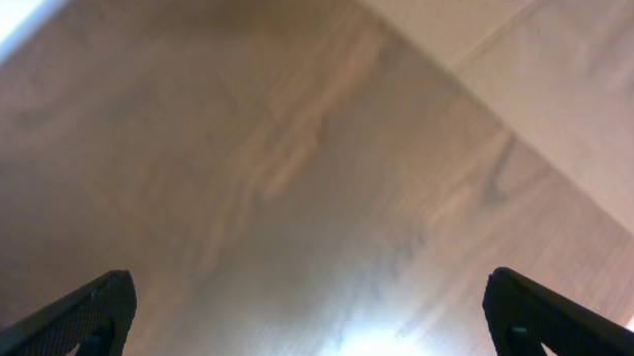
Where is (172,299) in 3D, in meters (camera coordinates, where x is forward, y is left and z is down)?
(0.377, 0.167, 0.140)

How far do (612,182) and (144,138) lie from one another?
0.586m

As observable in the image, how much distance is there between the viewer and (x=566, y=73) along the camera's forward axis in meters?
0.435

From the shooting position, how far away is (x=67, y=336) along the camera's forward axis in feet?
0.221

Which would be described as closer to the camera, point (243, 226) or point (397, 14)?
point (243, 226)

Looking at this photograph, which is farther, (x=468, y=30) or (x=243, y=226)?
(x=468, y=30)

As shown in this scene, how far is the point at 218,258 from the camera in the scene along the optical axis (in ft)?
1.265

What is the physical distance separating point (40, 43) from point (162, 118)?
17.1 centimetres

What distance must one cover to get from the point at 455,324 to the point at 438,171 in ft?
0.617

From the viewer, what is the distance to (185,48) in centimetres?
40.0

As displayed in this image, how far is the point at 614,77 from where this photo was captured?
439mm

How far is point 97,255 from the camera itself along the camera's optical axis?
0.373m

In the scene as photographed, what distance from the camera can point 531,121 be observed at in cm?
42.7

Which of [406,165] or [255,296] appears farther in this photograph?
[406,165]

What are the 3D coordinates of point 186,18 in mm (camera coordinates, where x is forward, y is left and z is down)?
(403, 161, -197)

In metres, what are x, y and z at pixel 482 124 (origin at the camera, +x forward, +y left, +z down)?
(0.427, -0.212, -0.068)

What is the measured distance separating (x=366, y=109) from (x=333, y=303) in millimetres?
239

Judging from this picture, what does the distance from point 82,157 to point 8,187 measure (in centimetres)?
8.7

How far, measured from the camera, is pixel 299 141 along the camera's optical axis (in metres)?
0.405

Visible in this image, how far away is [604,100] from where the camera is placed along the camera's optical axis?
0.435m

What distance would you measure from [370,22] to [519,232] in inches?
12.85
